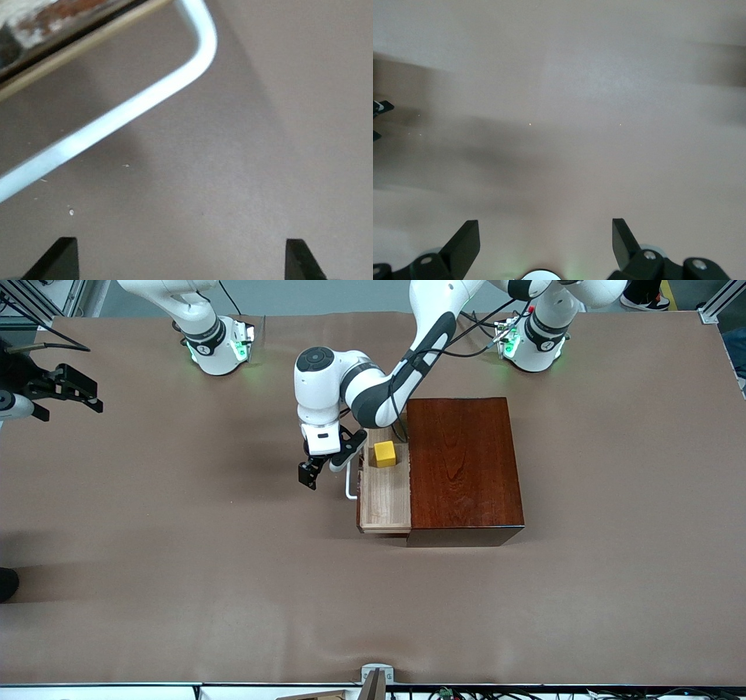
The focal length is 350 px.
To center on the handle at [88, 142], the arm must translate left.
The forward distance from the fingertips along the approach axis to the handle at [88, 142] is eleven centimetres.
